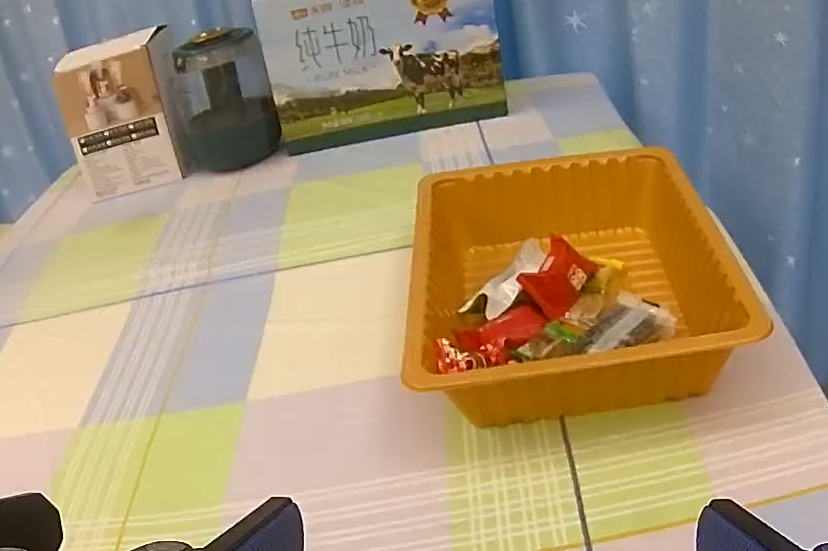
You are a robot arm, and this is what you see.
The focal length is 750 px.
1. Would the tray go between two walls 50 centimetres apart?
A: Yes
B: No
A
